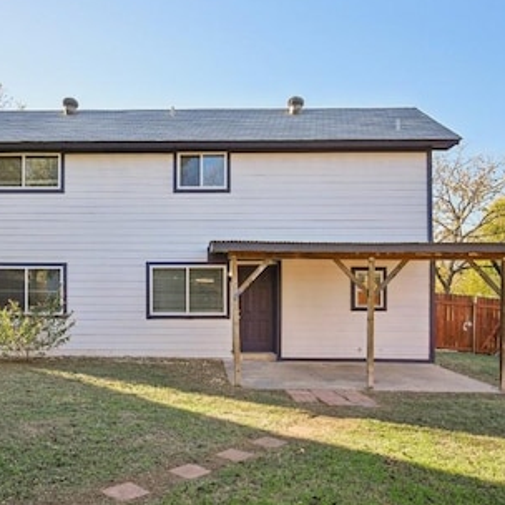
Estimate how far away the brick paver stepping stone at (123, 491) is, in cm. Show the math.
Edge pixels: (102, 490), (149, 493)
Physical size ≈ 34.9 cm
Size in the image = √((149 - 102)² + (493 - 490)²) = 47 px
Focal length ≈ 470 px
Depth = focal length · physical size / size in the image = 470 · 34.9 / 47 = 349.0 cm
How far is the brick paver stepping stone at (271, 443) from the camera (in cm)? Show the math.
Edge pixels: (251, 443), (286, 443)
Physical size ≈ 35.5 cm
Size in the image = 286 - 251 = 35 px
Depth = focal length · physical size / size in the image = 470 · 35.5 / 35 = 476.7 cm
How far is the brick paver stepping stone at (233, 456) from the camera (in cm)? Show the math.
Edge pixels: (218, 452), (251, 458)
Physical size ≈ 31.1 cm
Size in the image = √((251 - 218)² + (458 - 452)²) = 34 px
Depth = focal length · physical size / size in the image = 470 · 31.1 / 34 = 429.9 cm
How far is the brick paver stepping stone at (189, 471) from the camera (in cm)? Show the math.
Edge pixels: (169, 470), (210, 470)
Physical size ≈ 35.2 cm
Size in the image = 210 - 169 = 41 px
Depth = focal length · physical size / size in the image = 470 · 35.2 / 41 = 403.5 cm
